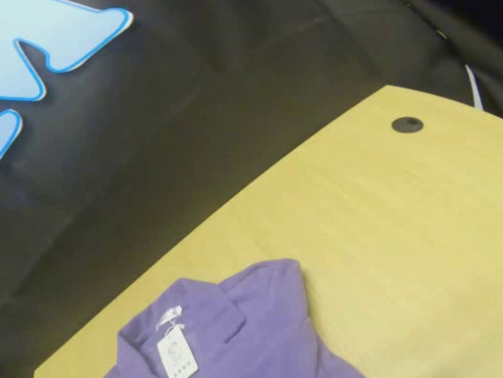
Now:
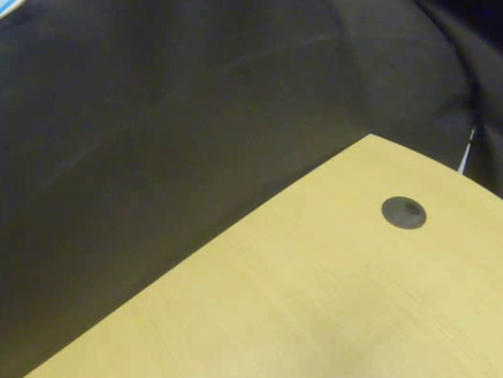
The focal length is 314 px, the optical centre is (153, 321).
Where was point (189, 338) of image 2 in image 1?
[272, 210]
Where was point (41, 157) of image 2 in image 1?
[164, 107]
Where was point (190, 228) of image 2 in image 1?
[263, 150]
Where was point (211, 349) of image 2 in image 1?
[287, 212]
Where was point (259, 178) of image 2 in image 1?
[301, 116]
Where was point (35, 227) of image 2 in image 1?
[165, 147]
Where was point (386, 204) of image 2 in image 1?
[395, 122]
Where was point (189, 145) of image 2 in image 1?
[249, 97]
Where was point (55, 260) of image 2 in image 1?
[179, 170]
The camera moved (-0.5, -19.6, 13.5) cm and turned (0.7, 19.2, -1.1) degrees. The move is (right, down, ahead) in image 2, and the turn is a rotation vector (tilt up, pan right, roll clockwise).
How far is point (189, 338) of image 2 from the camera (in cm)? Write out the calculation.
Same point in image 1: (272, 210)
Lens distortion: too large to triangulate
Depth: about 31.6 cm
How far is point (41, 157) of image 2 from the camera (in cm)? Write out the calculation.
Same point in image 1: (164, 107)
Lens distortion: too large to triangulate
Depth: about 21.5 cm
